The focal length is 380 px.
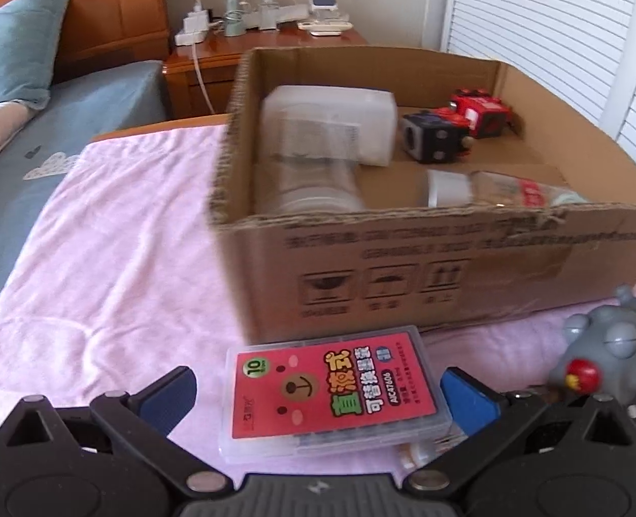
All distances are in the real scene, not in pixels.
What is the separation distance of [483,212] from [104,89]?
0.836 m

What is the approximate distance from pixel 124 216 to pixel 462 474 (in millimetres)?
257

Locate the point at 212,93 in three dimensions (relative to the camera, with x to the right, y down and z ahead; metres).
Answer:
(-0.231, -0.369, 0.760)

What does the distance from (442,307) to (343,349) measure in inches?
1.96

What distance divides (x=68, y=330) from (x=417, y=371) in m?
0.183

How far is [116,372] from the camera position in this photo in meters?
0.161

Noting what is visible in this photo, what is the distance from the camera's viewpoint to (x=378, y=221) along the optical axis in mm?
121

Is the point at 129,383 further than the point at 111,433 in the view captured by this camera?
Yes

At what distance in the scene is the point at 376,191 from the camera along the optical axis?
228mm

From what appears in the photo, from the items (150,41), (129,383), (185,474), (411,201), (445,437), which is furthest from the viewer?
(150,41)

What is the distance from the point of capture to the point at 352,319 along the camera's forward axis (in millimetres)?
161

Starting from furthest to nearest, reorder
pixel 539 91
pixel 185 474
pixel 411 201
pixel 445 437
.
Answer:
pixel 539 91, pixel 411 201, pixel 445 437, pixel 185 474

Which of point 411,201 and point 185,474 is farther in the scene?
point 411,201

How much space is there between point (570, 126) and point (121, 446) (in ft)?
1.081

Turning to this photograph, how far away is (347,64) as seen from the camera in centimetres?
30.6

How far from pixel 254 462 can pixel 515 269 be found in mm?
136

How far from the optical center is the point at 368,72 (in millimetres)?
314

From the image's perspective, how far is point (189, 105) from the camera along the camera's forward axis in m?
0.771

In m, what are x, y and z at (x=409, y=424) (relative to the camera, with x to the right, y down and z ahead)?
(0.033, 0.059, 0.124)

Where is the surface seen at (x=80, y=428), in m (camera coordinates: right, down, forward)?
(-0.061, 0.043, 0.076)

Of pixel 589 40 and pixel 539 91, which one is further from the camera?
pixel 589 40

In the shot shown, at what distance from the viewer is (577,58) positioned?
0.521m

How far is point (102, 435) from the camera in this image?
0.078 meters
